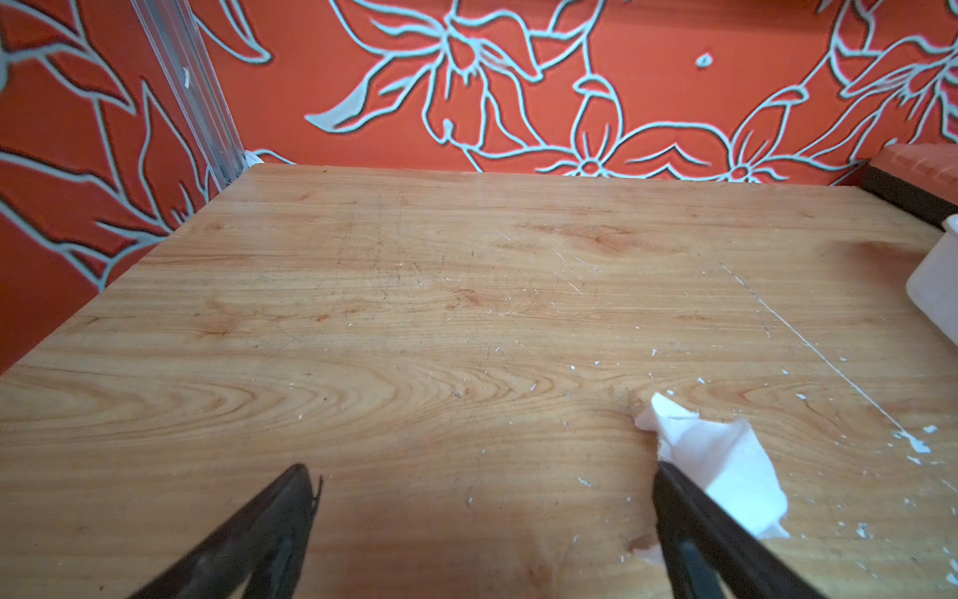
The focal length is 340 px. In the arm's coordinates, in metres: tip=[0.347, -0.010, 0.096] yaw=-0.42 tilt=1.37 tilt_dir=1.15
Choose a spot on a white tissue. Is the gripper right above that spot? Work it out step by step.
White tissue: at (716, 452)
Spot straight below the gripper: (478, 574)
Gap right in the picture ≈ 0.114 m
Gap up in the picture ≈ 0.039 m
Picture right, in the arm's axes = (cos(yaw), sin(yaw)) = (cos(-0.42), sin(-0.42)) = (0.913, -0.408)
Picture up, in the arm's axes = (-sin(yaw), cos(yaw)) = (0.408, 0.913)
Move = gap right × picture right + gap up × picture up = 0.114 × (0.913, -0.408) + 0.039 × (0.408, 0.913) = (0.120, -0.011) m
New position = tip + move = (0.347, -0.010) + (0.120, -0.011) = (0.467, -0.021) m
Distance to move = √(0.120² + (-0.011)²) = 0.121 m
Lined up (within 0.02 m)? 0.121 ≥ 0.02, so no
